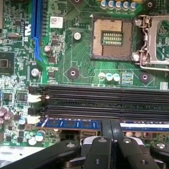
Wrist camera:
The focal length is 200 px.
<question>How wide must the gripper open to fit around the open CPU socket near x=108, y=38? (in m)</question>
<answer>About 0.039 metres.</answer>
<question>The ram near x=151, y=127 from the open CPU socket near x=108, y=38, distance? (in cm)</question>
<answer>Around 9.5 centimetres.</answer>
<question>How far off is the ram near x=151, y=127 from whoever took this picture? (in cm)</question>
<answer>Maybe 18.4 centimetres.</answer>
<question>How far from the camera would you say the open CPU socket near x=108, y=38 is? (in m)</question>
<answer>0.203 metres from the camera.</answer>
